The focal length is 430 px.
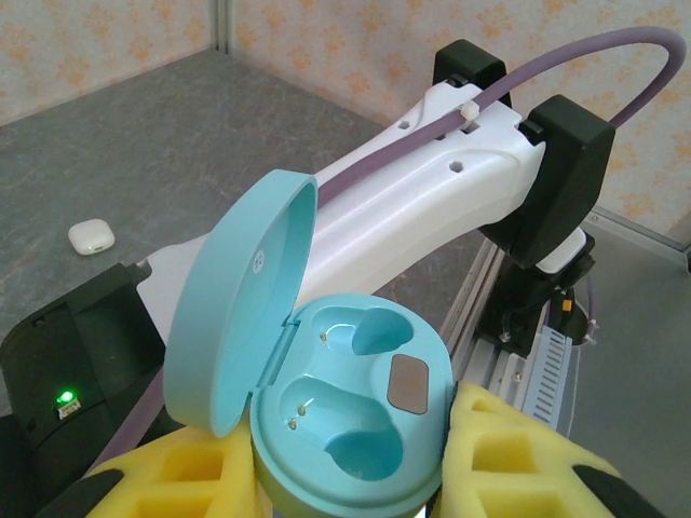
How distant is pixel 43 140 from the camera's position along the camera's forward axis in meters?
0.628

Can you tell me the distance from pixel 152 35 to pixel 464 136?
83.5 cm

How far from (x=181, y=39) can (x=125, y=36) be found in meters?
0.138

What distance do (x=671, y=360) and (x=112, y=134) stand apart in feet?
2.866

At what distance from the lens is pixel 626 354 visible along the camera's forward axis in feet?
1.815

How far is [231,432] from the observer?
2.84 inches

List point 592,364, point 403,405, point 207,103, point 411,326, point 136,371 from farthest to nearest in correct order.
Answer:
point 207,103 > point 592,364 > point 136,371 > point 411,326 > point 403,405

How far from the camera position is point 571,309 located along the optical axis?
0.582 m

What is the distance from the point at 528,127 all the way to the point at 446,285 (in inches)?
15.97

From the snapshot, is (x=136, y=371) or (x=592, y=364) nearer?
(x=136, y=371)

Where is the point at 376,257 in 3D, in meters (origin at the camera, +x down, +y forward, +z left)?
(-0.001, 0.179, -0.015)

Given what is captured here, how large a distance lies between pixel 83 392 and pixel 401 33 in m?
0.797

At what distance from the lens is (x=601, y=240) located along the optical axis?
2.343ft

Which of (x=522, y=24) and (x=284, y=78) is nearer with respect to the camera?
(x=522, y=24)

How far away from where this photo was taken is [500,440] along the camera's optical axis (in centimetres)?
7.0

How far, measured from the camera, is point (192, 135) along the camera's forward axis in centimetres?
70.3

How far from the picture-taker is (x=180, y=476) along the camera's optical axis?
0.068 metres

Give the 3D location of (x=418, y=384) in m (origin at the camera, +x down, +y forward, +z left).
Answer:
(0.026, 0.088, -0.016)

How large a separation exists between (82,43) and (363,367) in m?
0.838

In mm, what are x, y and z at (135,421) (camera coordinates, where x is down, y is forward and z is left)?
(52, 135, 66)

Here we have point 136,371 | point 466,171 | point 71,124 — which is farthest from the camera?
point 71,124

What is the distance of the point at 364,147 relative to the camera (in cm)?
19.7

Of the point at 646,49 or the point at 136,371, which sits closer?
the point at 136,371
